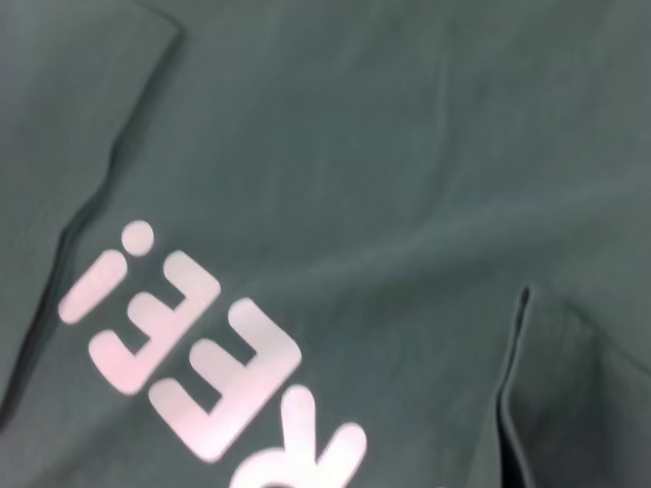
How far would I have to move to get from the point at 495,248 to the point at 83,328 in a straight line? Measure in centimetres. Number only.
16.1
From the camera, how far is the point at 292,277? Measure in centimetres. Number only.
26.3
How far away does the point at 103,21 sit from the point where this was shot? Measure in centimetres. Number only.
31.6
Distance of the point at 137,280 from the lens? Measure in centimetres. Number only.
28.1
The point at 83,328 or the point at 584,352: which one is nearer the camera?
point at 584,352
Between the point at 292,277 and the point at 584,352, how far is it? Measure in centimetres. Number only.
10.4
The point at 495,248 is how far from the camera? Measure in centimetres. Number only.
24.5
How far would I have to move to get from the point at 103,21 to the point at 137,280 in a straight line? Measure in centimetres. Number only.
12.0
